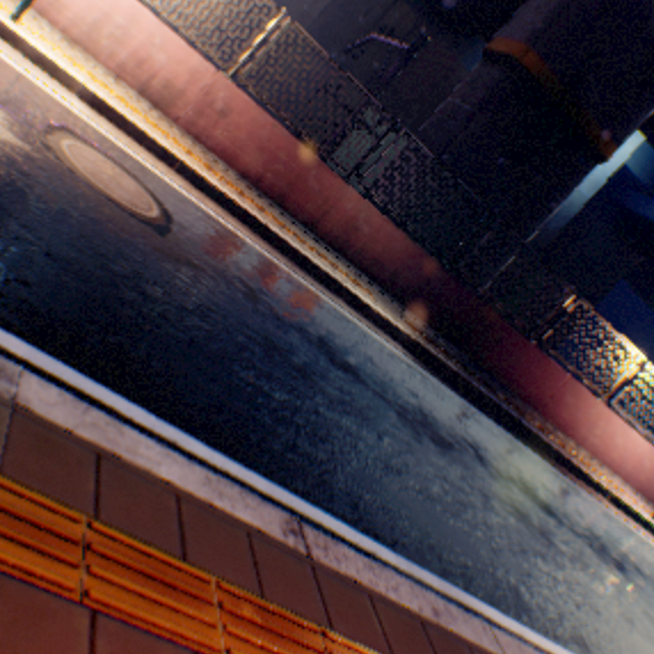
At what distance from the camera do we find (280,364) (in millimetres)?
5812

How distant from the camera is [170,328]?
186 inches

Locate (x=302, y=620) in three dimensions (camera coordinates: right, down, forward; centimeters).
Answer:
(-8, 102, 279)

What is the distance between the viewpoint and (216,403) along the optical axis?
4.34 metres

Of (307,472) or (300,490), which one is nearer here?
(300,490)

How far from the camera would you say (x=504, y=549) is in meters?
6.27

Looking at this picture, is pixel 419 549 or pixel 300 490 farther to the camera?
pixel 419 549

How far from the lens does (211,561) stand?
268 centimetres

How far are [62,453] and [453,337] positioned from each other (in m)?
11.4

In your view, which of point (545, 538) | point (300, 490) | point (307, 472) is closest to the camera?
point (300, 490)

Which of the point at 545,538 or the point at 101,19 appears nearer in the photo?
the point at 545,538

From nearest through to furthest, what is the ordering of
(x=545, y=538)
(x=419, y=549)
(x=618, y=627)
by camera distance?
(x=419, y=549) → (x=618, y=627) → (x=545, y=538)

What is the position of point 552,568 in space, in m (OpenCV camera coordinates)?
(2.06, 2.12, 6.94)

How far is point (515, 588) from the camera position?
18.6 ft

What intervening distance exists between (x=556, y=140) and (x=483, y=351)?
174 inches

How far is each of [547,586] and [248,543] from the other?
4215 millimetres

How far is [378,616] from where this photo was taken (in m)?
3.27

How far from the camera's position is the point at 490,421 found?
36.7 ft

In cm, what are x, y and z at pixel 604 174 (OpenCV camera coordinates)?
(1021, -565, 2583)

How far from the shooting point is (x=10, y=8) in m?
8.38

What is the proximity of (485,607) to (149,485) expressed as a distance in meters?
2.98

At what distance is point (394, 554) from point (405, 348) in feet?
21.0

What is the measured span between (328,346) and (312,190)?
15.0 feet
